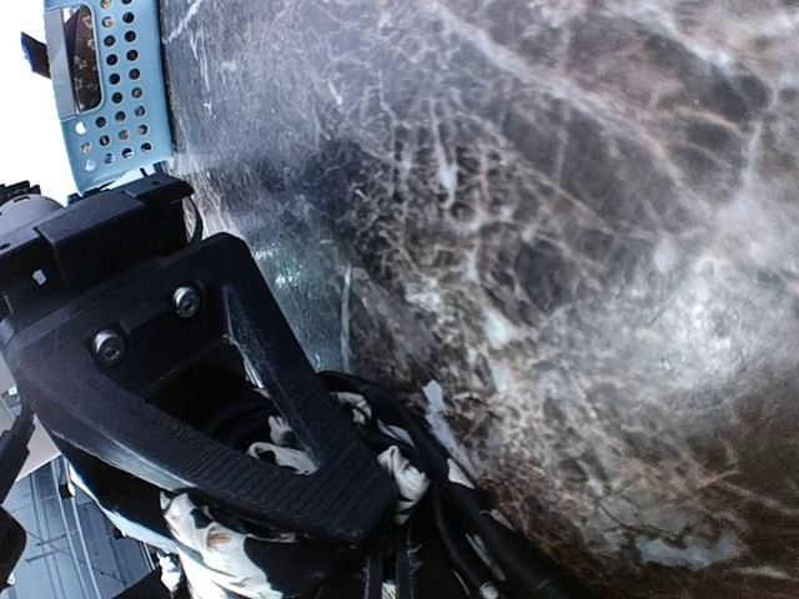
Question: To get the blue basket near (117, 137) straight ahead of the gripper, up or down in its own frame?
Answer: up

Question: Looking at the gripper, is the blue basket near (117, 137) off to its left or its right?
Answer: left

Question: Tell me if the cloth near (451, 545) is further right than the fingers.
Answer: Yep.

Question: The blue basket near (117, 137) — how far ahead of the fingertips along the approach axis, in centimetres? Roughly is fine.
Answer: 22

